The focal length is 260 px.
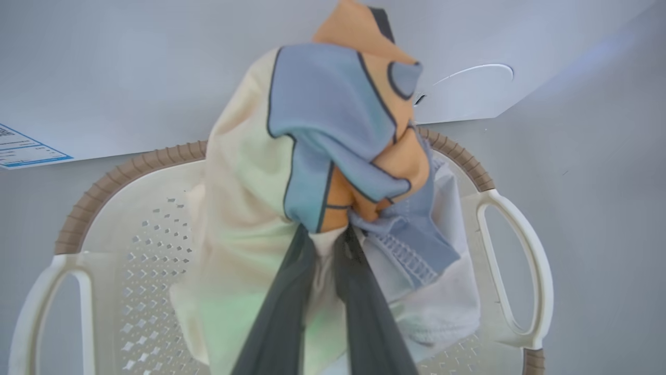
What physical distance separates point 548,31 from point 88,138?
43.8 cm

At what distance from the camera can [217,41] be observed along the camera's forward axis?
16.1 centimetres

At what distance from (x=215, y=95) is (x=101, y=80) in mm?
76

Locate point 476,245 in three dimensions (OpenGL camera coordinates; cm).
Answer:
(11.3, -5.1, -19.6)

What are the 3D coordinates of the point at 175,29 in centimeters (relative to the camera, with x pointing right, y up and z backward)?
(-9.0, 8.8, -14.7)

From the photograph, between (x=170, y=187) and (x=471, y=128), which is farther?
(x=471, y=128)

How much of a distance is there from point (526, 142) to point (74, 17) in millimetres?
486

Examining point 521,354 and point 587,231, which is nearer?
point 521,354

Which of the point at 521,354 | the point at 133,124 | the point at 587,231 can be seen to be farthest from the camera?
the point at 587,231

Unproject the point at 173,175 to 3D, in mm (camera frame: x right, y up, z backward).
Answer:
(-103, 3, -167)

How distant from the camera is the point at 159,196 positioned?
0.582 feet

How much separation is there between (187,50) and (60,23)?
0.206 feet

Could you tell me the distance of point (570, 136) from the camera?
385 mm

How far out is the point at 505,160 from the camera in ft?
1.162

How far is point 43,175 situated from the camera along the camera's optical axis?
0.863ft

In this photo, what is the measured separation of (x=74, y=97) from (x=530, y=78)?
45.0cm

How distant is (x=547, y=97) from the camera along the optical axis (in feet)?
1.309

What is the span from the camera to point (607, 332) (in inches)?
12.16

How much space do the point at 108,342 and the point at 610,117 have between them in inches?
27.78

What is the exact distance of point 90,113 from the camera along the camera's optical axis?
0.202 m

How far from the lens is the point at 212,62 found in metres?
0.178

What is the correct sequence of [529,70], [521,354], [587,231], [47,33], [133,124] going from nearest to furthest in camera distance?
[47,33], [521,354], [133,124], [529,70], [587,231]

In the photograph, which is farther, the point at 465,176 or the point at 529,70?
the point at 529,70
